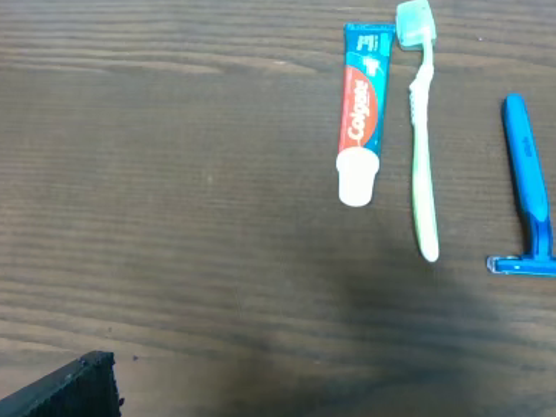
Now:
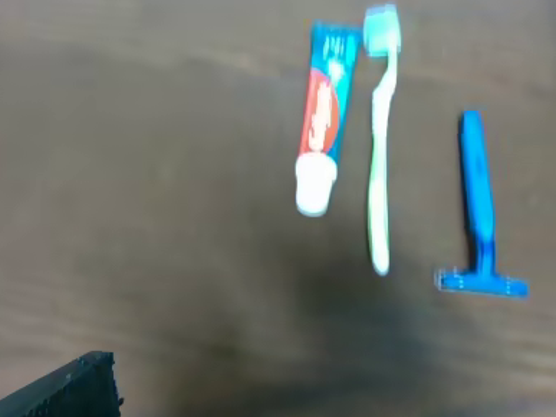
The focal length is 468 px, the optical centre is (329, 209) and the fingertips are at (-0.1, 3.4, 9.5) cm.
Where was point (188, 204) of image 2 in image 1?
[231, 205]
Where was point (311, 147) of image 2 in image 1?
[351, 142]
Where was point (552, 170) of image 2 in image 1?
out of view
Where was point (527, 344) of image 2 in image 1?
out of view
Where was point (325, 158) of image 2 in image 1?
[366, 152]
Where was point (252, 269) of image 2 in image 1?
[297, 264]
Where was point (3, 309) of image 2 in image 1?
[56, 311]
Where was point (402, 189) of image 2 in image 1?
[447, 175]
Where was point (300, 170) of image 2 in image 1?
[341, 165]
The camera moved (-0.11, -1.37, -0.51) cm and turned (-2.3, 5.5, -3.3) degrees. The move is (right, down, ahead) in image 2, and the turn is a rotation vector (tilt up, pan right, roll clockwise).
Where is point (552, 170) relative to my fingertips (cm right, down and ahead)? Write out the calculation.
Same point in image 1: out of view, so can't triangulate
Depth by eye ≈ 26.9 cm
Right of the camera = (x − centre x) × depth / focal length = (552 − 329) × 26.9 / 468 = 12.8 cm
Down from the camera = (y − centre y) × depth / focal length = (170 − 209) × 26.9 / 468 = -2.2 cm
From the fingertips = (right, down, depth) − fingertips = (12.8, -2.2, 26.9) − (-0.1, 3.4, 9.5) = (12.9, -5.6, 17.4) cm
Between the fingers? no
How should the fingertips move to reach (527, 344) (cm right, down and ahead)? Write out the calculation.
Same point in image 1: out of view, so can't triangulate
Depth by eye ≈ 21.4 cm
Right of the camera = (x − centre x) × depth / focal length = (527 − 329) × 21.4 / 468 = 9.1 cm
Down from the camera = (y − centre y) × depth / focal length = (344 − 209) × 21.4 / 468 = 6.2 cm
From the fingertips = (right, down, depth) − fingertips = (9.1, 6.2, 21.4) − (-0.1, 3.4, 9.5) = (9.2, 2.8, 11.9) cm
Between the fingers? no
